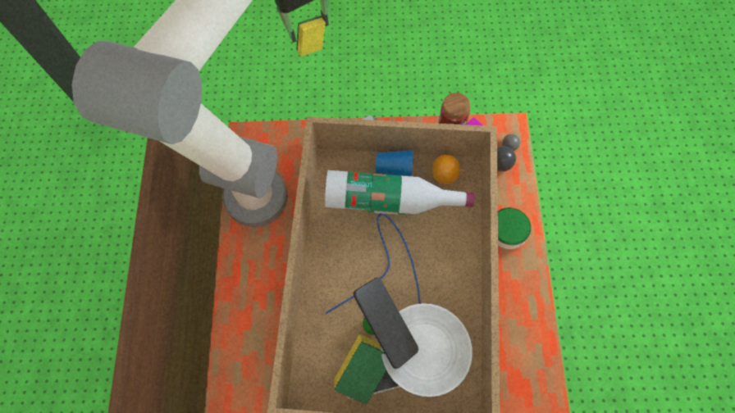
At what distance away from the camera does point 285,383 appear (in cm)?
107.5

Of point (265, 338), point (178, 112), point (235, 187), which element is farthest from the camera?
point (265, 338)

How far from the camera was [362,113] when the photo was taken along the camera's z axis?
2.261 m

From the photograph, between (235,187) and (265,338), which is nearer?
(235,187)

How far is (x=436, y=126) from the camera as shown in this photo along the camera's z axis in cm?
120.2

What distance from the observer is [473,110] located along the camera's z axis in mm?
2253

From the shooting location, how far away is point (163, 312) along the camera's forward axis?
3.658 ft

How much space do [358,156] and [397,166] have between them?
0.124 meters

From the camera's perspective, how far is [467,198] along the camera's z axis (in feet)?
3.813

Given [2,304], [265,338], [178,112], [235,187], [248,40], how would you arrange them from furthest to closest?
1. [248,40]
2. [2,304]
3. [265,338]
4. [235,187]
5. [178,112]

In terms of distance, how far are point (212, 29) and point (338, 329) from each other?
0.637 meters

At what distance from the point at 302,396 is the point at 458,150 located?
61.6 centimetres

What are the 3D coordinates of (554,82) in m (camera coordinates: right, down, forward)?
(0.746, -0.497, 2.293)

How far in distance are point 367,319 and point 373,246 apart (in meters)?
0.237

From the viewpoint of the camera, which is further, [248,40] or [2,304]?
[248,40]

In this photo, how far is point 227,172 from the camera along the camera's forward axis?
1.017m

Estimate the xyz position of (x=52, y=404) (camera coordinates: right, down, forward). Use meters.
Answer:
(-1.030, 0.647, 1.872)

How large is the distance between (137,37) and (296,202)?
5.546ft

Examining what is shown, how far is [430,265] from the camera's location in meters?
1.209

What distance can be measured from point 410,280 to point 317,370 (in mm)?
263

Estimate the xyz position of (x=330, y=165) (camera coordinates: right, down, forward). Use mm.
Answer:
(-83, -94, 1305)

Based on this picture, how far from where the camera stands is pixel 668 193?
2.098 metres

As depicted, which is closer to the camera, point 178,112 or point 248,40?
point 178,112
